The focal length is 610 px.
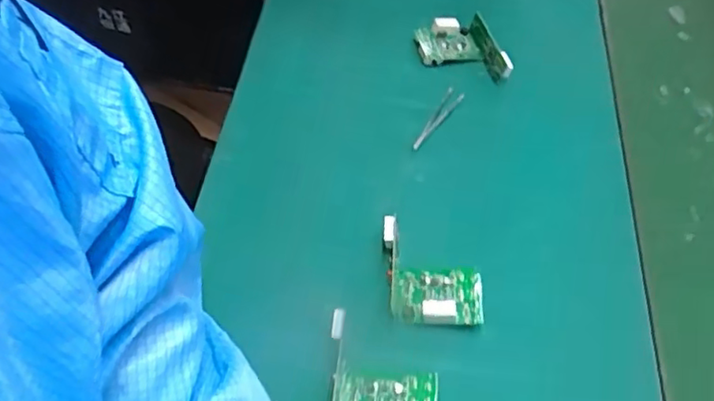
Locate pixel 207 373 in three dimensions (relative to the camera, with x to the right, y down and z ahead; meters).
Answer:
(-0.100, 0.117, 0.428)

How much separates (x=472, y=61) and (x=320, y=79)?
7.32 inches

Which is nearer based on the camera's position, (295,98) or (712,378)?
(712,378)

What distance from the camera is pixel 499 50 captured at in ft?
2.356

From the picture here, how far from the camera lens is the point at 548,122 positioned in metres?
0.662

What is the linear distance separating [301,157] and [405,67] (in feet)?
0.578

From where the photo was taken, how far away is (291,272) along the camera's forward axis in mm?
626

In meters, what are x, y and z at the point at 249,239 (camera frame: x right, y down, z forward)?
(-0.108, 0.039, 0.635)

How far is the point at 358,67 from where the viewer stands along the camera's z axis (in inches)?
29.17

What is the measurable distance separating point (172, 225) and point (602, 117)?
0.489 meters

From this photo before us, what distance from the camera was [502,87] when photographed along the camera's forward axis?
708mm

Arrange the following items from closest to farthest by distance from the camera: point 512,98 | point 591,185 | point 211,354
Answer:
point 211,354
point 591,185
point 512,98

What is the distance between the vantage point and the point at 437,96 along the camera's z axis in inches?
28.17

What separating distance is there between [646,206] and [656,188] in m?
0.031

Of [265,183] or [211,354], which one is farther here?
[265,183]

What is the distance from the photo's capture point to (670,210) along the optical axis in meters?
0.643

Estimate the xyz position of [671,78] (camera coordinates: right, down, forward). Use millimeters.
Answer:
(418, -163, 787)

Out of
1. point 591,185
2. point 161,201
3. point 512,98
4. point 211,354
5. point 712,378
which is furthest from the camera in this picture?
point 512,98

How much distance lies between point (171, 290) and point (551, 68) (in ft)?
1.636

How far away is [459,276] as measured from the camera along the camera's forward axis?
1.863 ft

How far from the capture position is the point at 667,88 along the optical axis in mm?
743

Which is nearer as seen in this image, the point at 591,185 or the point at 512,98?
the point at 591,185

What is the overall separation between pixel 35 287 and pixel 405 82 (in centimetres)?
54.5
